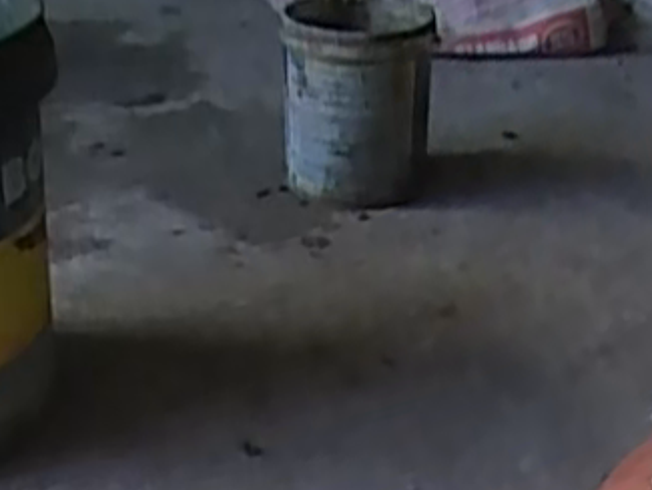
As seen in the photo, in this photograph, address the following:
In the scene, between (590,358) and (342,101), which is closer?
(590,358)

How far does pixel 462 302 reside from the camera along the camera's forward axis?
1.112 metres

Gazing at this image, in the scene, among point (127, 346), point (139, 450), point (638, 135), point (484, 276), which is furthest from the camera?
point (638, 135)

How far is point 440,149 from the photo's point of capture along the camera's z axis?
131.5 centimetres

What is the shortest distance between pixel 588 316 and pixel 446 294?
0.448 feet

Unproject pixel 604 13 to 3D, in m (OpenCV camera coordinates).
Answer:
(0.418, -0.347, 1.762)

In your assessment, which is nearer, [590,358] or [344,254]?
[590,358]

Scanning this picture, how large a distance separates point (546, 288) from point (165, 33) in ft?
2.782

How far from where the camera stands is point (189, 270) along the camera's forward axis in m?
1.144

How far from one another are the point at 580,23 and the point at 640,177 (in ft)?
1.473

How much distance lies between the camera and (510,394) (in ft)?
3.223

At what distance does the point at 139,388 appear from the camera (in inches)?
37.06

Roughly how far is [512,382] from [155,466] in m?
0.311

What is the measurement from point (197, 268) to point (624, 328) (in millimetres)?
411

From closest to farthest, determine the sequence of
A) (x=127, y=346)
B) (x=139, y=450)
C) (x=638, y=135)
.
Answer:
(x=139, y=450), (x=127, y=346), (x=638, y=135)

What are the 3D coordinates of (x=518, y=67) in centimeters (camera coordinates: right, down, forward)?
(27.1, -25.0, 166.0)

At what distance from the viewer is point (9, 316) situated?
85.1 cm

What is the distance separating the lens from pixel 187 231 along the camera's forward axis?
4.000 feet

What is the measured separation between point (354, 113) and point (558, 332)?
0.329 m

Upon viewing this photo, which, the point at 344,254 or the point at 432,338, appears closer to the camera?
the point at 432,338

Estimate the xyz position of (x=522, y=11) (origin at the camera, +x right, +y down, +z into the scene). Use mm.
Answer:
(286, -340, 1717)

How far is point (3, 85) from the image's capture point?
731 millimetres

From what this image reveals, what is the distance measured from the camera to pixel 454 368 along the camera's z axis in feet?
3.325
